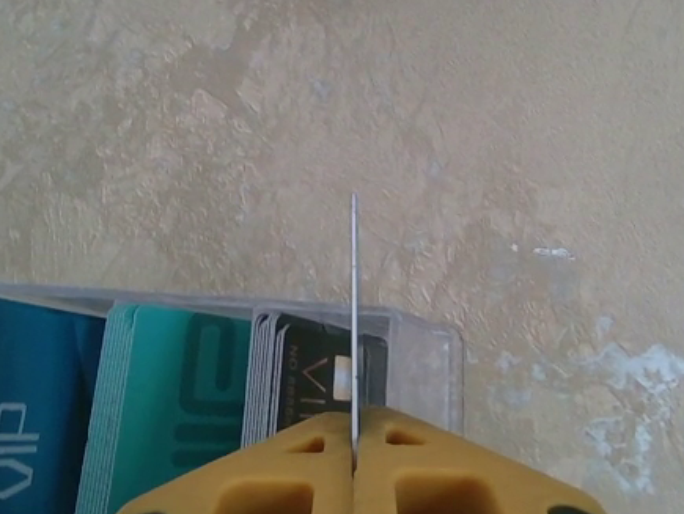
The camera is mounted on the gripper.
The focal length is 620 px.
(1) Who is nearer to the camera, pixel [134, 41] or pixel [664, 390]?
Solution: Pixel [664, 390]
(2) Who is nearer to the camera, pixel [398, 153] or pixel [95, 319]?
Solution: Pixel [95, 319]
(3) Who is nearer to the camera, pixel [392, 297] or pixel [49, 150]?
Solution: Pixel [392, 297]
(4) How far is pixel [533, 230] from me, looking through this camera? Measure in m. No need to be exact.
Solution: About 0.20 meters
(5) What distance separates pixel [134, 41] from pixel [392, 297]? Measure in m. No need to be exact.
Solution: About 0.14 meters
